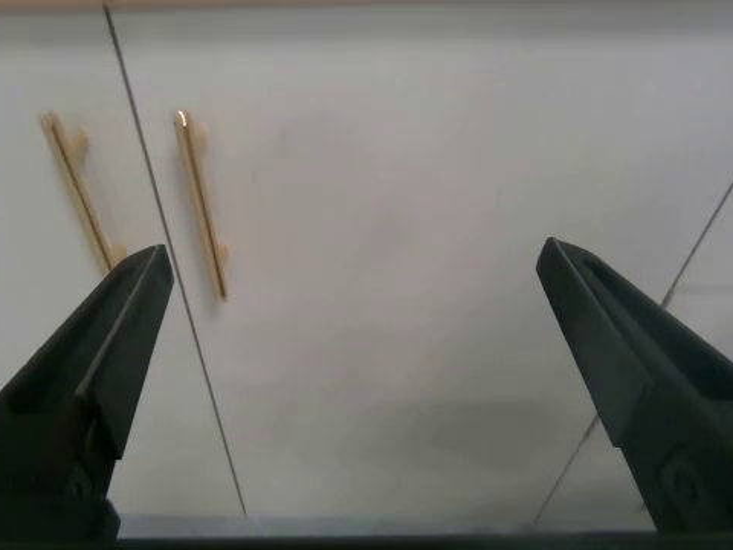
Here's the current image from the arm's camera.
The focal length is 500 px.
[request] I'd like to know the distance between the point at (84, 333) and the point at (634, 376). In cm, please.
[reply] 10.2 cm.
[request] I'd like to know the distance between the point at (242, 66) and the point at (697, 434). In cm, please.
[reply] 25.0 cm.
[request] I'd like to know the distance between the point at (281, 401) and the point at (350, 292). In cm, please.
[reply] 15.7 cm.
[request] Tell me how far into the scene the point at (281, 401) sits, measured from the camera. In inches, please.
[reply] 18.2 in.
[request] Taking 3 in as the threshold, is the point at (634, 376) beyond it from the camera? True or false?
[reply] True.
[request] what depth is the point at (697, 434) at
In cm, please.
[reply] 7.8 cm.
